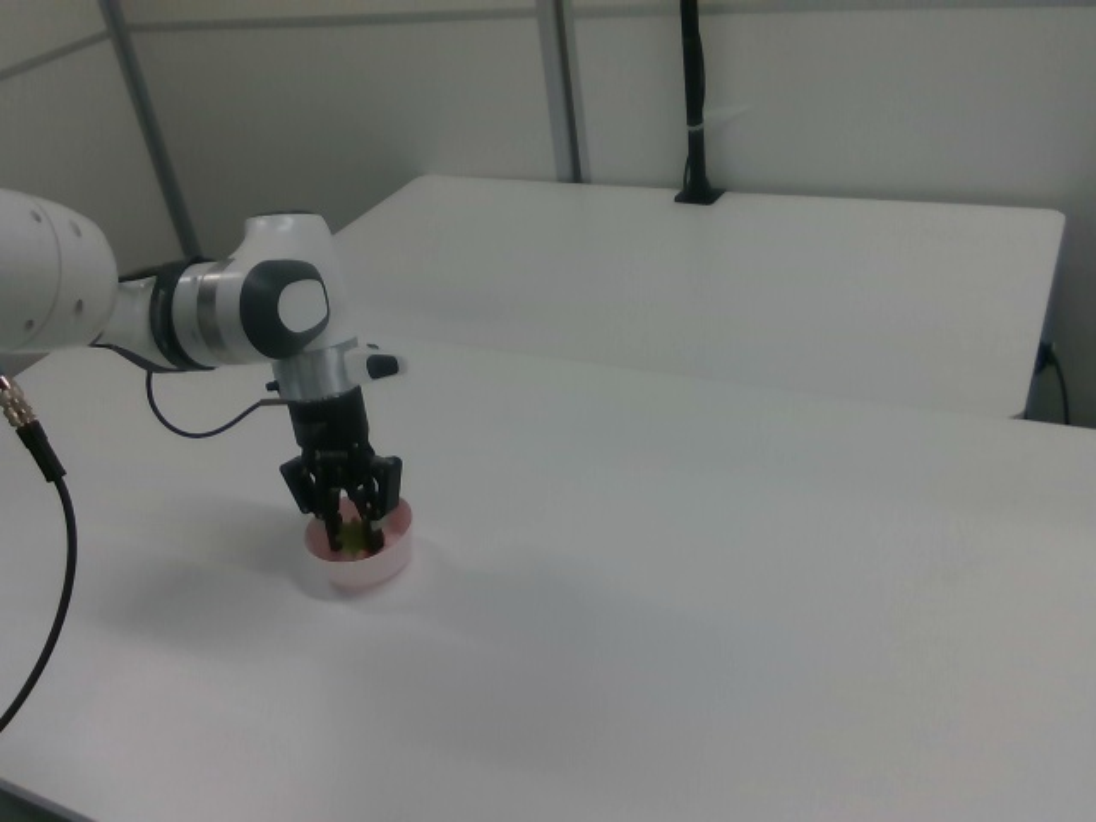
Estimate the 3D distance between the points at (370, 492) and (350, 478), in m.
0.031
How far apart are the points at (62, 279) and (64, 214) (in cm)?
5.3
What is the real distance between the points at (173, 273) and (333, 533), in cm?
32.1
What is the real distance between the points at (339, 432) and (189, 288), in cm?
20.6
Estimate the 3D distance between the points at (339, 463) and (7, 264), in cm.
45.0
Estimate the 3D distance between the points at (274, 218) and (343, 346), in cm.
13.8
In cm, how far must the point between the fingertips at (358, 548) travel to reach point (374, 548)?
3.0
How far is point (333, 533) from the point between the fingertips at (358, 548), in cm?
3.2
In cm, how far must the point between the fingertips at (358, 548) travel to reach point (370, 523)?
4.5
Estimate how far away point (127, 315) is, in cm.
91.6
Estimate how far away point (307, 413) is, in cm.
102.9
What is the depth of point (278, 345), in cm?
92.6
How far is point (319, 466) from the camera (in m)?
1.068
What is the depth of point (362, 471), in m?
1.059
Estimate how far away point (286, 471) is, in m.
1.097
